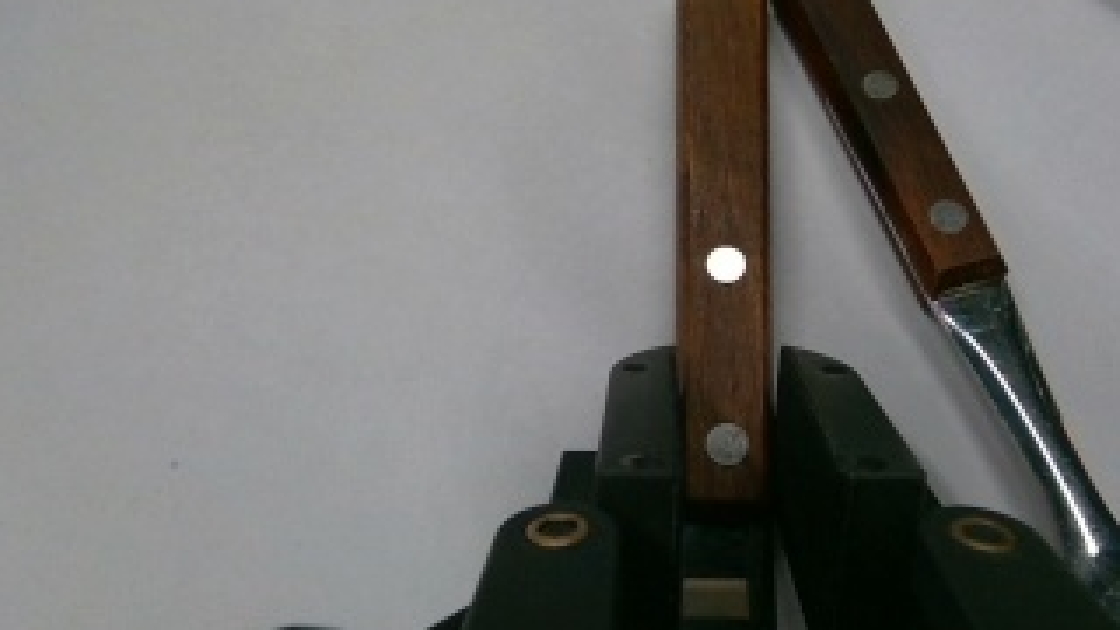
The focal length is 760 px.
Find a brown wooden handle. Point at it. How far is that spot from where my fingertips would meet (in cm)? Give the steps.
Where the fingertips would meet: pixel (710, 398), depth ≈ 11.2 cm
Brown wooden handle: pixel (824, 8), depth ≈ 13.0 cm
Forward = object depth − fingertip depth = 13.0 − 11.2 = 1.8 cm
Right of the fingertips ≈ 2.1 cm
Down from the fingertips ≈ -6.6 cm
Distance = √(forward² + right² + down²) = √(1.8² + 2.1² + (-6.6)²) = 7.2 cm
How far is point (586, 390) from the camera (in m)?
0.12
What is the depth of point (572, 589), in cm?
6.0
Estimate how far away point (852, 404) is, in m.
0.08
